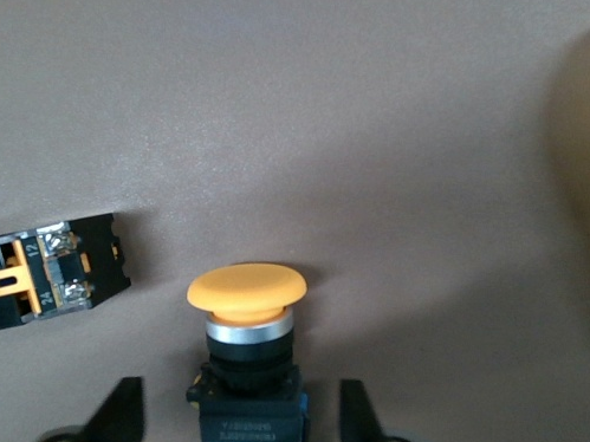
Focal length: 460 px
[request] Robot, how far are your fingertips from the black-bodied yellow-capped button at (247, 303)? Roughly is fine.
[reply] 4 centimeters from the fingertips.
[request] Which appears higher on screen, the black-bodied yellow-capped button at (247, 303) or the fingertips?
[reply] In the photo, the black-bodied yellow-capped button at (247, 303) appears higher than the fingertips.
